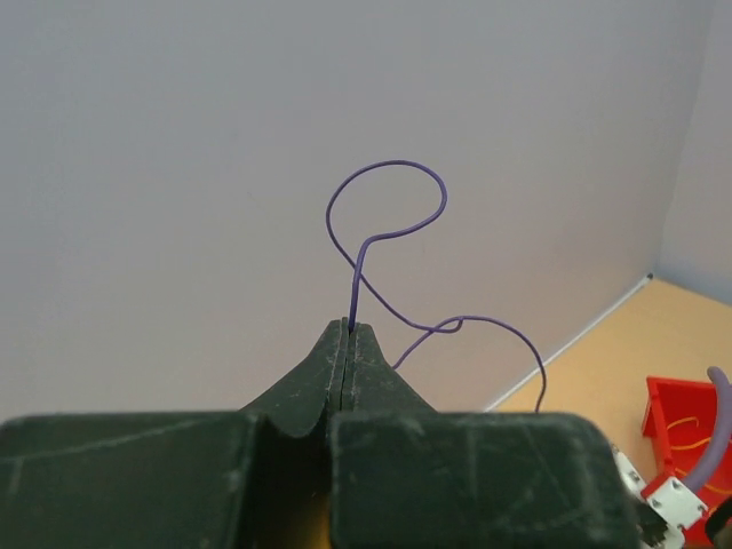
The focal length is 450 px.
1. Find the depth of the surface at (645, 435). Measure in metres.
The depth is 0.59 metres.
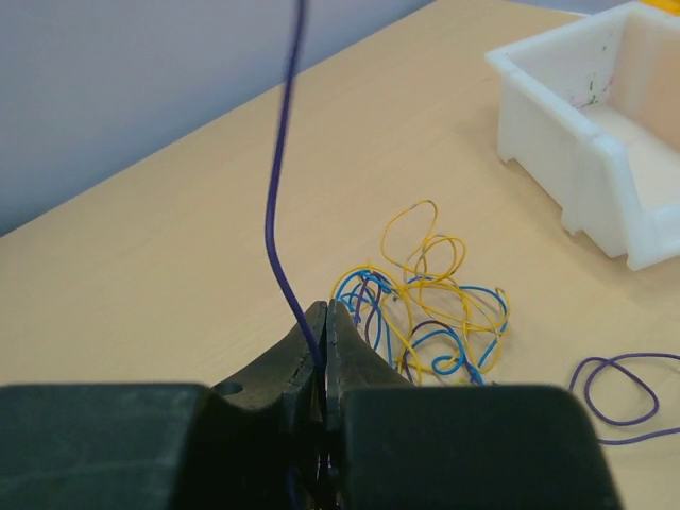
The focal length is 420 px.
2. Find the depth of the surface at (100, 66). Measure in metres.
The depth is 0.47 metres.
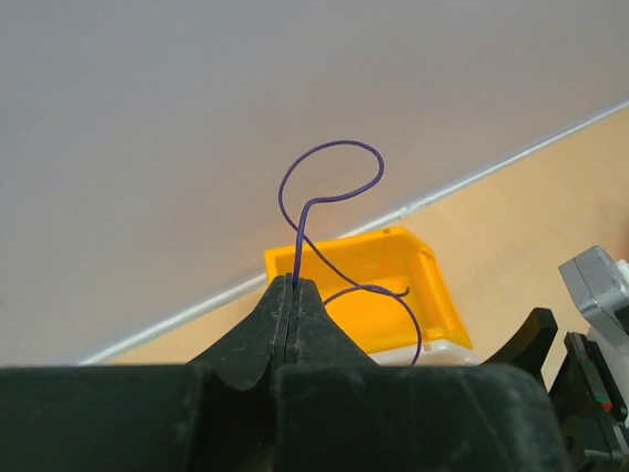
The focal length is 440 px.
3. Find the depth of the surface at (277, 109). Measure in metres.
The depth is 0.34 metres.
